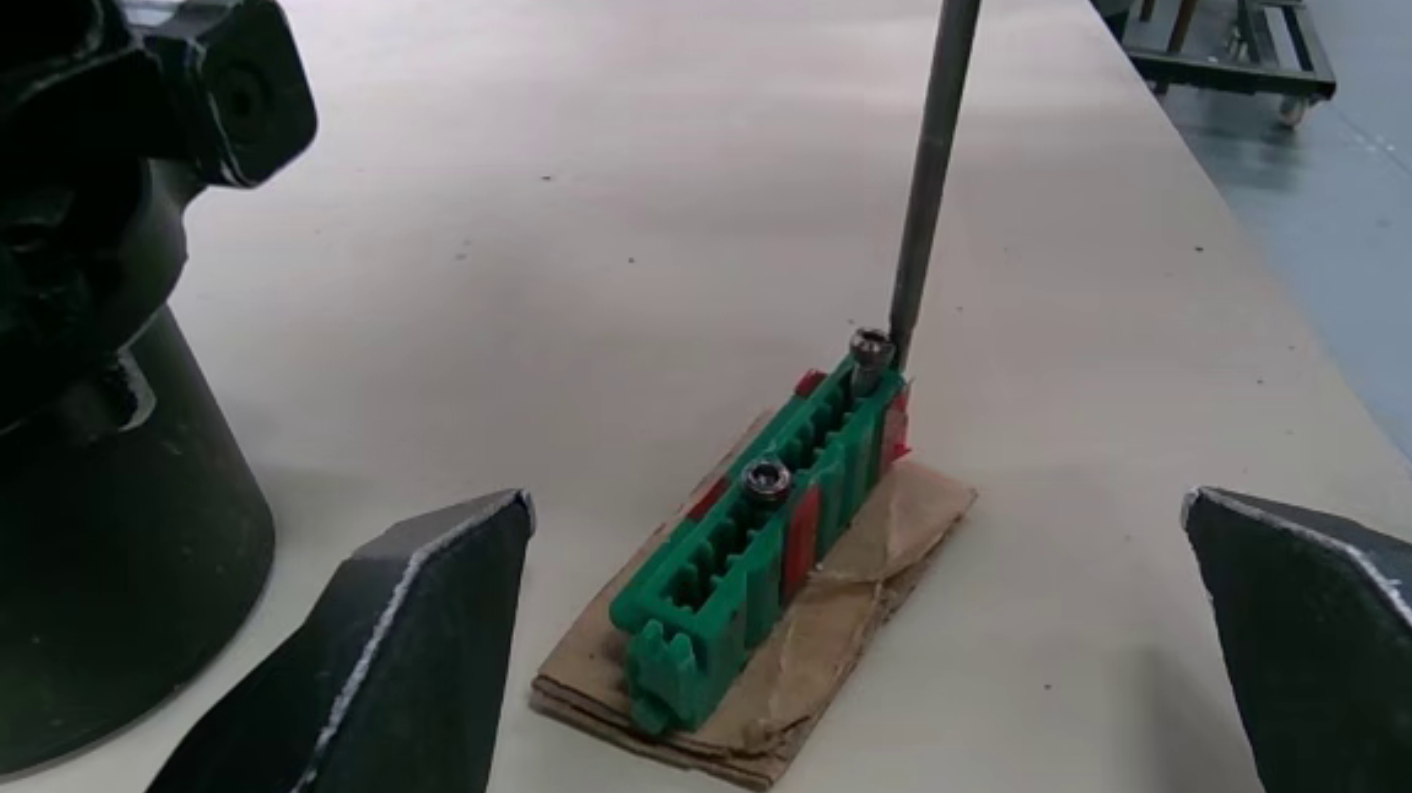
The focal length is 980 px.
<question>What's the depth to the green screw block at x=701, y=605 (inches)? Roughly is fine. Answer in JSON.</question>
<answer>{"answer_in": 4}</answer>
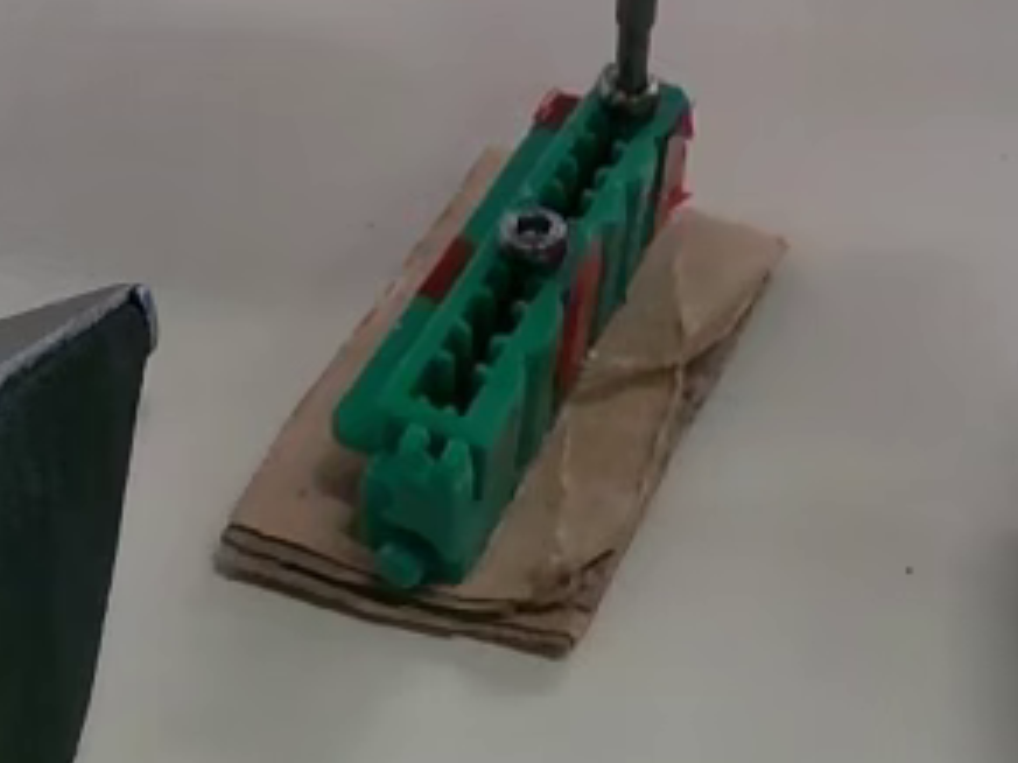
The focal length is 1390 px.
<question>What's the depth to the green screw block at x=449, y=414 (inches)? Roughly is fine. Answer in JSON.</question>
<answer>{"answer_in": 4}</answer>
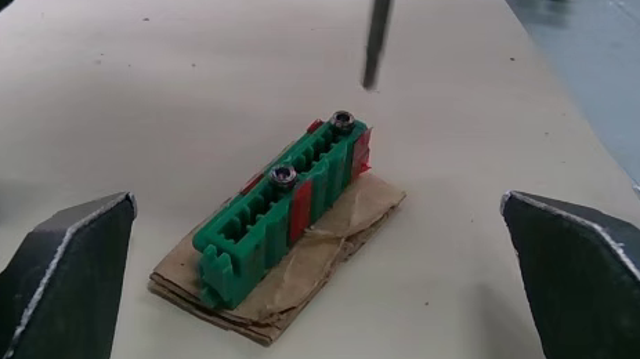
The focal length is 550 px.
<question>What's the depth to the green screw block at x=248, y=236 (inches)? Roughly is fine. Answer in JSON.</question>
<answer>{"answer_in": 4}</answer>
